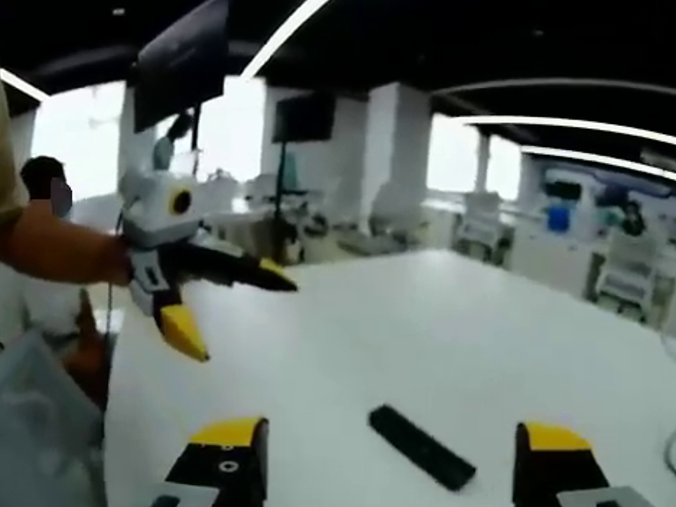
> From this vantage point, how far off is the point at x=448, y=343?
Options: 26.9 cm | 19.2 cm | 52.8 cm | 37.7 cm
52.8 cm
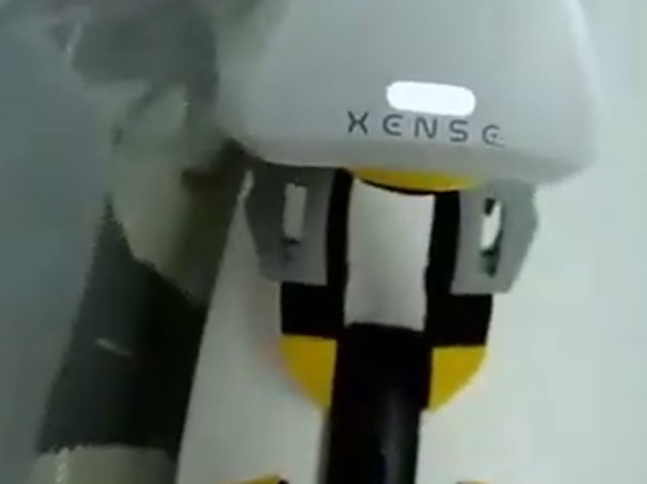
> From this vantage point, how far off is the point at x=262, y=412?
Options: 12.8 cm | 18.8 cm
18.8 cm
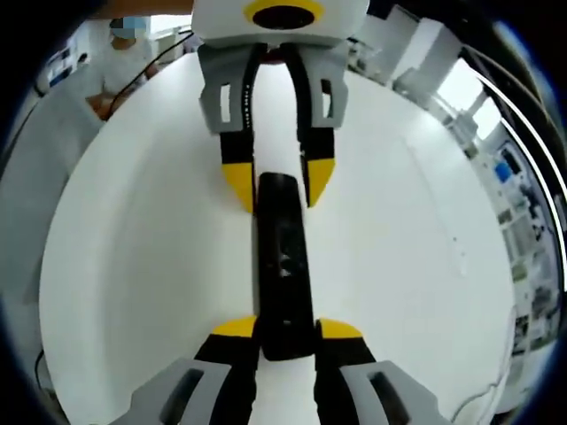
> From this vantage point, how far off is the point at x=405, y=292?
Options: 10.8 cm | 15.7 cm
15.7 cm
